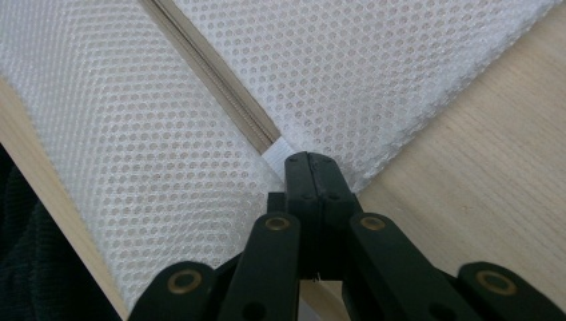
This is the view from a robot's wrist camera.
Question: What's the range from the camera to pixel (378, 270)? Answer in a sentence.
Answer: Along the camera's viewing axis, pixel (378, 270) is 5.5 centimetres out.

Question: What's the range from the camera to pixel (144, 80)? Answer in a sentence.
Answer: Along the camera's viewing axis, pixel (144, 80) is 11.5 centimetres out.

Question: What's the range from the camera to the zipper seen at (214, 74)? Answer in a sentence.
Answer: Along the camera's viewing axis, the zipper seen at (214, 74) is 12.2 centimetres out.

